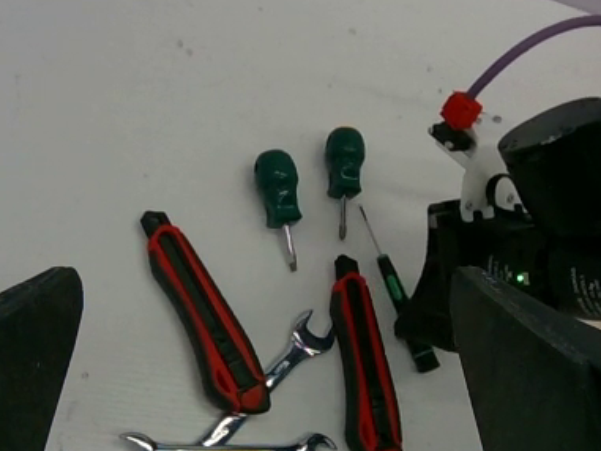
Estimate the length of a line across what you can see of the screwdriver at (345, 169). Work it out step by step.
True size ≈ 9.3 cm
Edge pixels: (345, 126), (345, 238)
Size in pixels = 238 - 126 = 112 px
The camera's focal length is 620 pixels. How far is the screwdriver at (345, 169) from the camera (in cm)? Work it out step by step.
Depth = focal length · true size / size in pixels = 620 · 9.3 / 112 = 51.5 cm
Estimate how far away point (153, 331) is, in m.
0.412
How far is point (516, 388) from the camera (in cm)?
10.8
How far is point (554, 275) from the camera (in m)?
0.339
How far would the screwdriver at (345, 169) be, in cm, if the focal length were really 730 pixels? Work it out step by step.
Depth = focal length · true size / size in pixels = 730 · 9.3 / 112 = 60.6 cm
